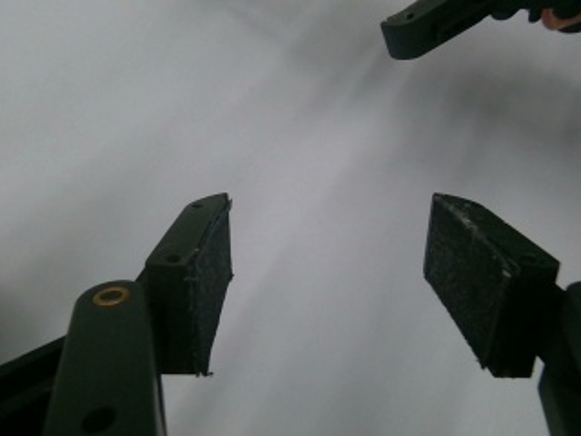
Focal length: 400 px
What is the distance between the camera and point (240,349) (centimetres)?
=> 17.2
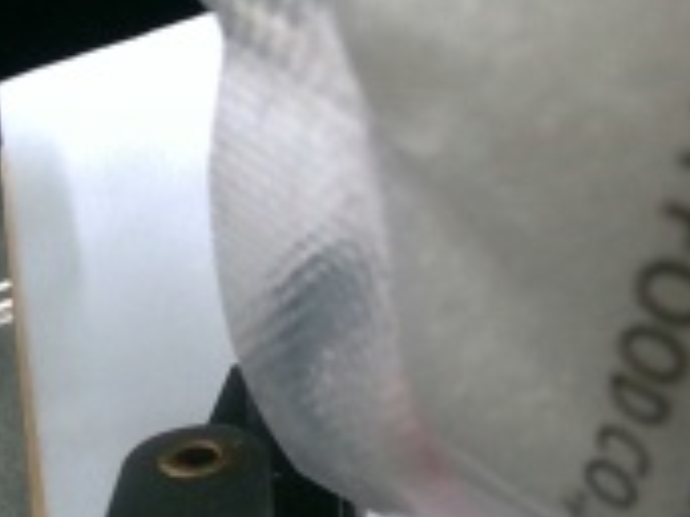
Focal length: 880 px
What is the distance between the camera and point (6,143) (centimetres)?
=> 35.4
